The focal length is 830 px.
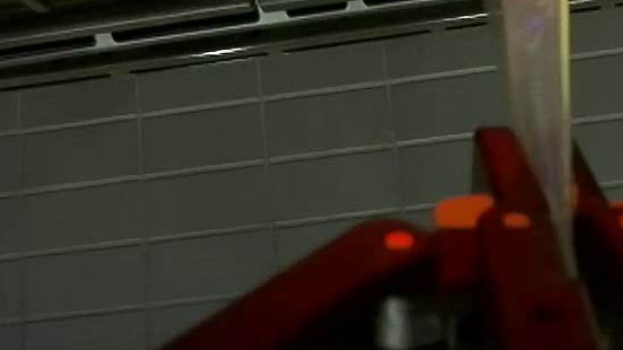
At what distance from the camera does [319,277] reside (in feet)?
0.369

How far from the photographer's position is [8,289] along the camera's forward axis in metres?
0.656

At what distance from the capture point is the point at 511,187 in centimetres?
14.0

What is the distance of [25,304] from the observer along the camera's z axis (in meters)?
0.652

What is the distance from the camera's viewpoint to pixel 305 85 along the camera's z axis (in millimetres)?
629

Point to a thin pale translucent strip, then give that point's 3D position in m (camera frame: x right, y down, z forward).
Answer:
(534, 24), at (0.040, -0.027, 0.143)

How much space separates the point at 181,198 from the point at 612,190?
0.316 m

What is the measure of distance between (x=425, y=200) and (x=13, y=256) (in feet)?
1.038

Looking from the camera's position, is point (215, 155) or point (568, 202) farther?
point (215, 155)

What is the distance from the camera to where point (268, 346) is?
9.9cm

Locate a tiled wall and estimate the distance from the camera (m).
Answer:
(200, 204), 0.634 m

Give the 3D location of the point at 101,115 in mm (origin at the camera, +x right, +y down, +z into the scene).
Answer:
(-162, -47, 660)

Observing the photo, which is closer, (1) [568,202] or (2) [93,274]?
(1) [568,202]

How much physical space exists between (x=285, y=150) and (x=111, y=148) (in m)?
0.137

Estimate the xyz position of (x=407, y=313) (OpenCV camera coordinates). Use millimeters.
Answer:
(14, 19, 117)

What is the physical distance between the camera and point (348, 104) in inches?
24.41

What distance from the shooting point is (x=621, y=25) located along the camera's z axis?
58.4cm

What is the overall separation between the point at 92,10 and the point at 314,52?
0.167m

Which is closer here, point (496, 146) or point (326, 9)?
point (496, 146)
